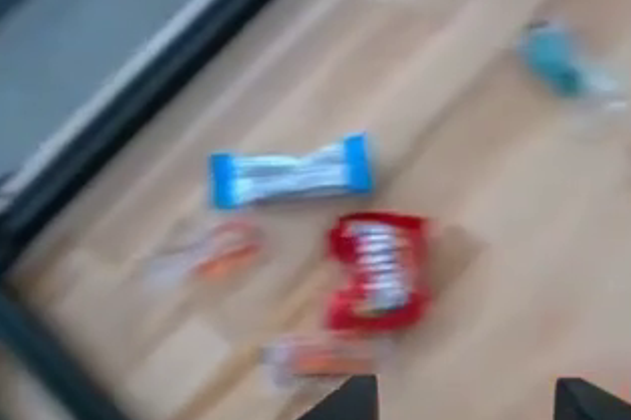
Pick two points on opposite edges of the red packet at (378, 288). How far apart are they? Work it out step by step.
Actual size: about 6.4 cm
Edges: (376, 333), (382, 214)
Size in pixels = sqrt((382 - 376)^2 + (333 - 214)^2) = 119 px
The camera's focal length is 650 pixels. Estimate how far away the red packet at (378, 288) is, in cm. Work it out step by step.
Depth = focal length * actual size / size in pixels = 650 * 6.4 / 119 = 35.0 cm
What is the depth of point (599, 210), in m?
0.36
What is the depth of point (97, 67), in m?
1.38
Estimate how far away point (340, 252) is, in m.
0.35
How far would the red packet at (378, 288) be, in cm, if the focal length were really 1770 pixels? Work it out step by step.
Depth = focal length * actual size / size in pixels = 1770 * 6.4 / 119 = 95.2 cm
